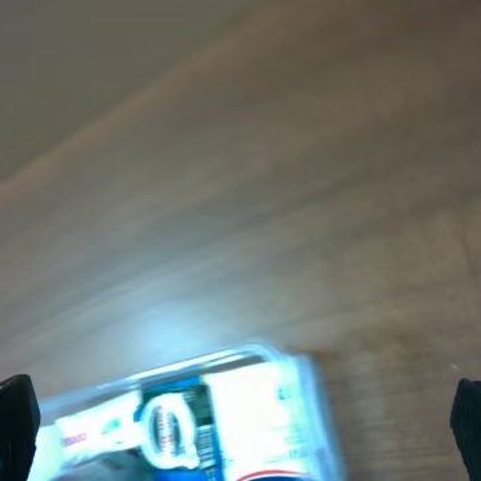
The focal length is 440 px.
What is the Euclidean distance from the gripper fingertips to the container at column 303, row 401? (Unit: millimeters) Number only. 246
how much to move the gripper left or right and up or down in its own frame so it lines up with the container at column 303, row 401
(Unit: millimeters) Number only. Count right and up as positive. [34, -173]
